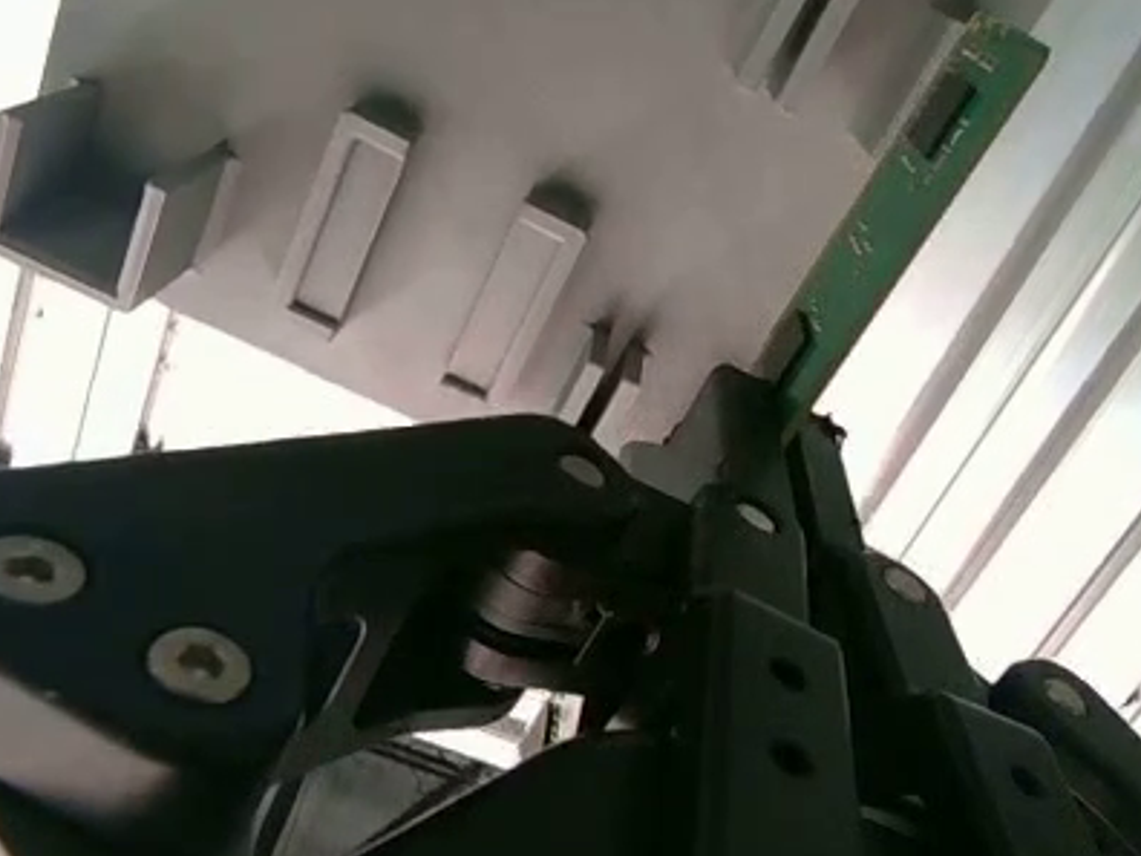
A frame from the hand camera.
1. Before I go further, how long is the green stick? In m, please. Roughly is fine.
0.06 metres
